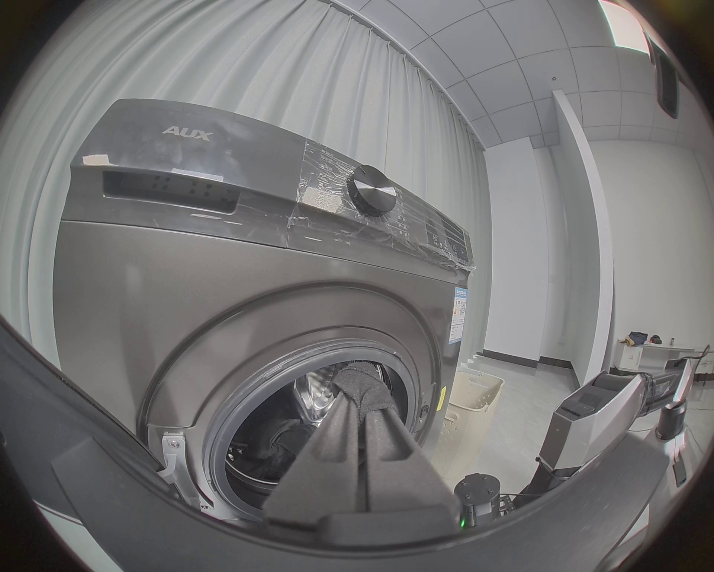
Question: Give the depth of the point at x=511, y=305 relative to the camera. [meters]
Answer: 1.991

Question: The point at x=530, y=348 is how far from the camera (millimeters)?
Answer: 1747

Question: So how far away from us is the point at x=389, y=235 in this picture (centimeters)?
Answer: 22.6

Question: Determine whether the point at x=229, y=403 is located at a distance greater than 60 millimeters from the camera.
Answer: yes

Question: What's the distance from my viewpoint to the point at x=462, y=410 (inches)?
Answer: 20.3

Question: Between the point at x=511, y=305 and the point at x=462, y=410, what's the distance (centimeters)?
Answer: 215.6

